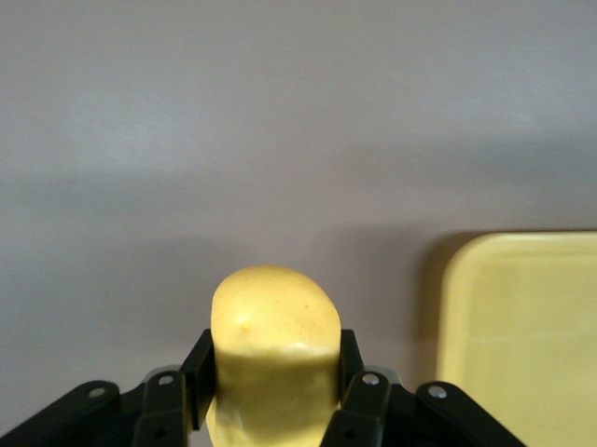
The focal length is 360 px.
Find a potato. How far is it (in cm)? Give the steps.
Position in the image: (272, 345)
Opposite edges: (214, 355), (338, 360)
Size in pixels = √((338 − 214)² + (360 − 355)²) = 124 px
Real size ≈ 4.5 cm
Distance from the camera = focal length × real size ÷ size in pixels = 360 × 4.5 ÷ 124 = 13.1 cm
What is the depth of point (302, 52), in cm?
24.1
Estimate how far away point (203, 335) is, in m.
0.150
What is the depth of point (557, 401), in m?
0.274
